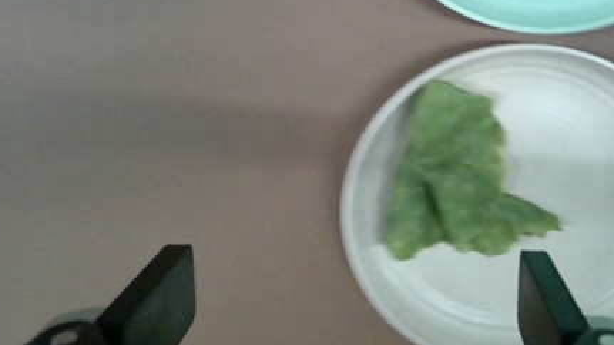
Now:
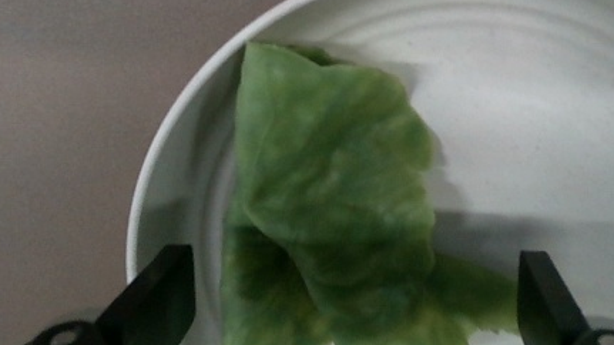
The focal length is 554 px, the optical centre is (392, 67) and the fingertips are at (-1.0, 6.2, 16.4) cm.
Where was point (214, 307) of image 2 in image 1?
[387, 217]
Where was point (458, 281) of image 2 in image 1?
[514, 206]
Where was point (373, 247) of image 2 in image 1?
[474, 186]
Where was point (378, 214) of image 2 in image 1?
[477, 168]
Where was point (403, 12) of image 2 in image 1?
[495, 67]
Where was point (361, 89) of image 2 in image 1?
[477, 105]
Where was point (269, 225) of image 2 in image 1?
[424, 172]
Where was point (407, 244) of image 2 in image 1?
[490, 185]
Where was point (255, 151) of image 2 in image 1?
[423, 134]
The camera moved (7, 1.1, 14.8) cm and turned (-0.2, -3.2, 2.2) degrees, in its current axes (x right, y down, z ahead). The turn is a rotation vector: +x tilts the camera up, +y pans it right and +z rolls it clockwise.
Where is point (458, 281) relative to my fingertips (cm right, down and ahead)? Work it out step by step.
Same point in image 1: (514, 206)
Lens distortion: small
With the camera's turn undone = (514, 206) rotated by (0.2, 3.2, -2.2) degrees = (552, 200)
Disparity in x = 552 − 458 = 94 px
Pixels from centre = 552 − 392 = 160 px
Depth = (focal length × move right − pixels from centre × move ahead) / disparity = (554 × 7 − 160 × 14.8) / 94 = (3878 − 2368) / 94 = 1510 / 94 = 16.1 cm
Right of the camera = (x − centre x) × depth / focal length = (458 − 392) × 16.1 / 554 = 1.9 cm
Down from the camera = (y − centre y) × depth / focal length = (281 − 67) × 16.1 / 554 = 6.2 cm
Offset = (right, down, depth) − fingertips = (1.9, 6.2, 16.1) − (-1.0, 6.2, 16.4) = (2.9, 0.0, -0.3) cm
Between the fingers? maybe
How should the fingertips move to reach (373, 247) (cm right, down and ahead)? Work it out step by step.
Same point in image 1: (474, 186)
Lens distortion: small
With the camera's turn undone = (474, 186) rotated by (0.2, 3.2, -2.2) degrees = (510, 181)
Disparity in x = 510 − 373 = 137 px
Pixels from centre = 510 − 392 = 118 px
Depth = (focal length × move right − pixels from centre × move ahead) / disparity = (554 × 7 − 118 × 14.8) / 137 = (3878 − 1746.4) / 137 = 2131.6 / 137 = 15.6 cm
Right of the camera = (x − centre x) × depth / focal length = (373 − 392) × 15.6 / 554 = -0.5 cm
Down from the camera = (y − centre y) × depth / focal length = (247 − 67) × 15.6 / 554 = 5.1 cm
Offset = (right, down, depth) − fingertips = (-0.5, 5.1, 15.6) − (-1.0, 6.2, 16.4) = (0.5, -1.1, -0.8) cm
Between the fingers? maybe
